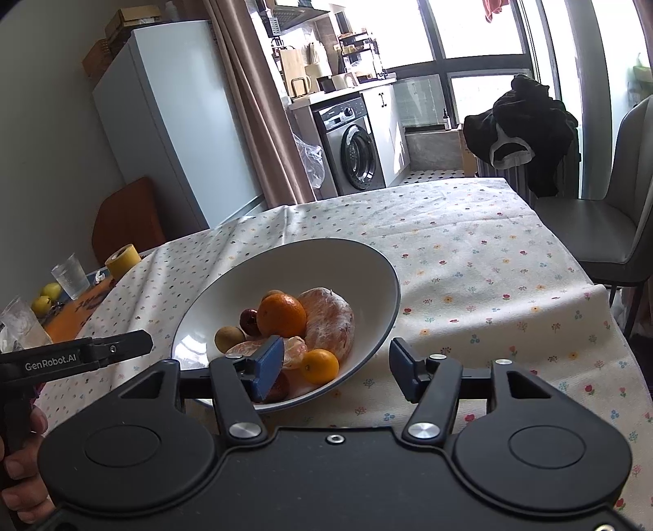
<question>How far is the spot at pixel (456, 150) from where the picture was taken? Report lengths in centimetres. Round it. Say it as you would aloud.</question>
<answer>Two hundred thirty-six centimetres.</answer>
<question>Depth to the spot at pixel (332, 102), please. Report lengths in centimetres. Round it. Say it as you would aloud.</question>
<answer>One hundred sixty-three centimetres.</answer>
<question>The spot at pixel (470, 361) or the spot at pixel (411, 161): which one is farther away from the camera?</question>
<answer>The spot at pixel (411, 161).</answer>
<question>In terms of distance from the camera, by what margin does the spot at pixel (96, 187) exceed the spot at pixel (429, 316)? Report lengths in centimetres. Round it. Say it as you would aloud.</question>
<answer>Eighty-two centimetres.</answer>
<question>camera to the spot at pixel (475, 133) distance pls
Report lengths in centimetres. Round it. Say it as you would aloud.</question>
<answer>Ninety-eight centimetres.</answer>
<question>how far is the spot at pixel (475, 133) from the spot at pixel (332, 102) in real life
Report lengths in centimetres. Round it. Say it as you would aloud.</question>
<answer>Ninety-eight centimetres.</answer>
